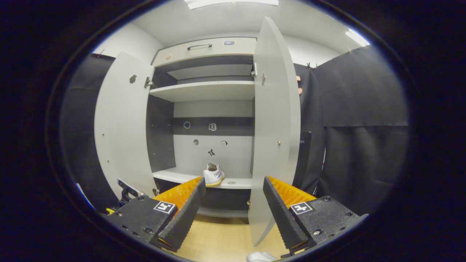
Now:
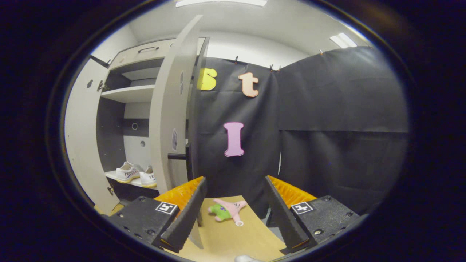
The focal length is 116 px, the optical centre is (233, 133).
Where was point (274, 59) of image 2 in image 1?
[307, 57]
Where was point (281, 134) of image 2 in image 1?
[326, 130]
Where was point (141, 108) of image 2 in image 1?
[192, 107]
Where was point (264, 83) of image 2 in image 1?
[306, 81]
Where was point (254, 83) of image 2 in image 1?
[298, 82]
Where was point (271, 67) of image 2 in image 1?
[308, 65]
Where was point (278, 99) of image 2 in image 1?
[321, 96]
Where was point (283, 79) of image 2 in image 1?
[322, 77]
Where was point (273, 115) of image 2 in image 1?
[319, 112]
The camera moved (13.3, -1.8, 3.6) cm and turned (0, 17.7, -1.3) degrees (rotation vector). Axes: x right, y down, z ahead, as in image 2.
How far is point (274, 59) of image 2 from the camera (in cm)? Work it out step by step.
In image 1: (307, 57)
Lens distortion: too large to triangulate
Depth by eye: about 105.3 cm
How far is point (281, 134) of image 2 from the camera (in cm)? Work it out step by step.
In image 1: (326, 130)
Lens distortion: too large to triangulate
Depth by eye: about 105.2 cm
